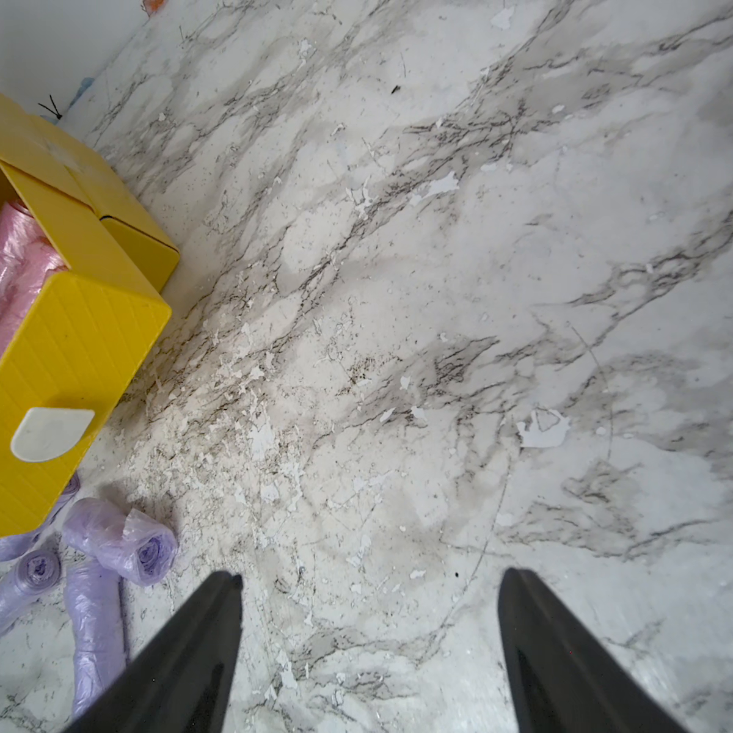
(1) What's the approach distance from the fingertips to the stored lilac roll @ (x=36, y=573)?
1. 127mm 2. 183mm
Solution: 2
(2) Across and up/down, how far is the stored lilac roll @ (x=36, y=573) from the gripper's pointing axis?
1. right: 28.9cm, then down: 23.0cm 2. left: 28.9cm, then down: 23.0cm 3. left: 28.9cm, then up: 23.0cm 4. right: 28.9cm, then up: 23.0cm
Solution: 2
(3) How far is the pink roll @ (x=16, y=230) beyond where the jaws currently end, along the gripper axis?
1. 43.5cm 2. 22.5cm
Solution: 2
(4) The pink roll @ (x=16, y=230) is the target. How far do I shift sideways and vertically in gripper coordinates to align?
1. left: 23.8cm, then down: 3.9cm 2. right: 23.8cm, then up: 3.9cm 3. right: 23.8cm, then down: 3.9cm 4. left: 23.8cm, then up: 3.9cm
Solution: 4
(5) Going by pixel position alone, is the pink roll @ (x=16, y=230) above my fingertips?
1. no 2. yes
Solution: 2
